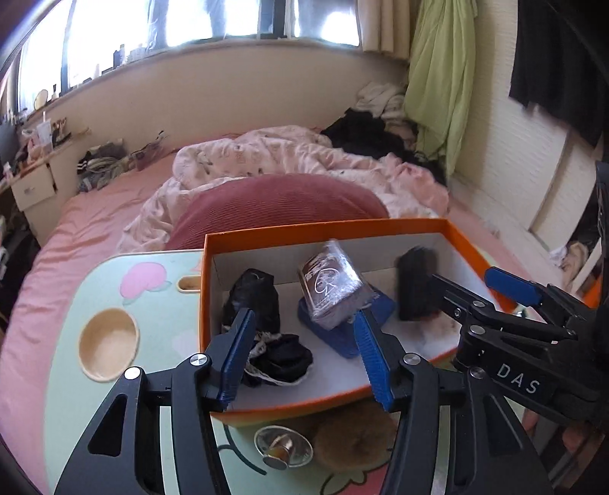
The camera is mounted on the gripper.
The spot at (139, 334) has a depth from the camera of 16.8 cm.
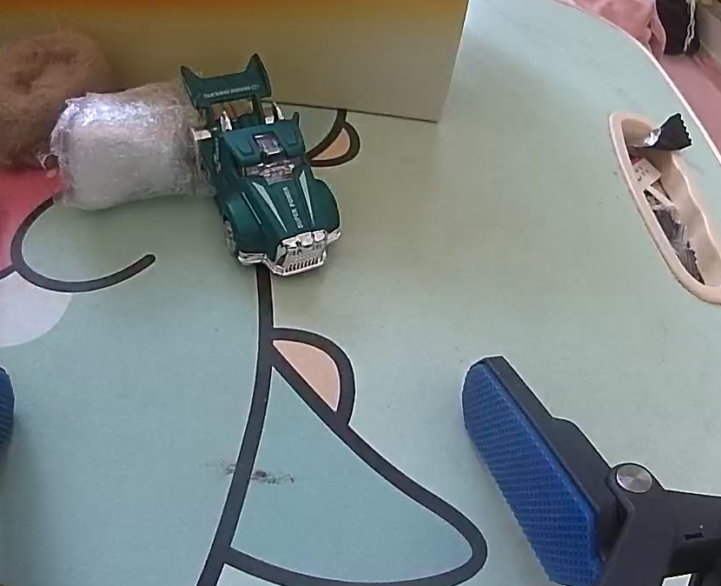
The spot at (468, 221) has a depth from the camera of 19.0 cm.
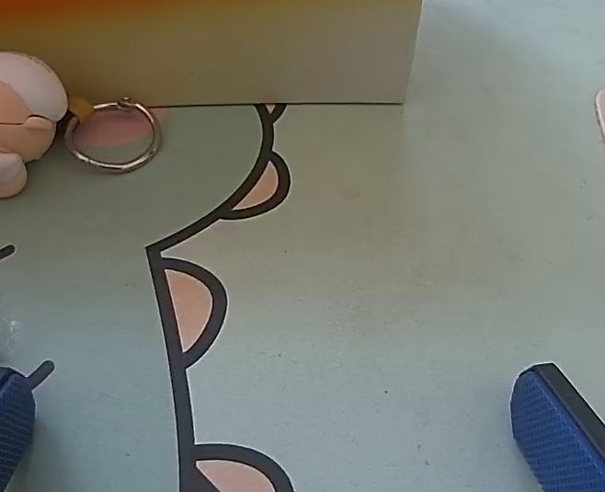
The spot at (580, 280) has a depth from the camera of 15.4 cm.
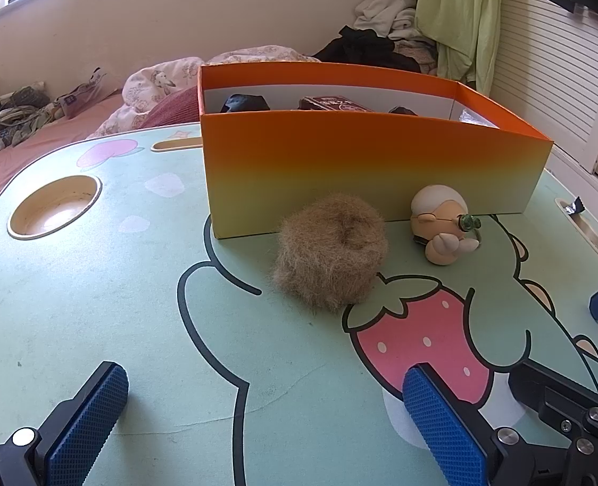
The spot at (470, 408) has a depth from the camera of 7.8 cm.
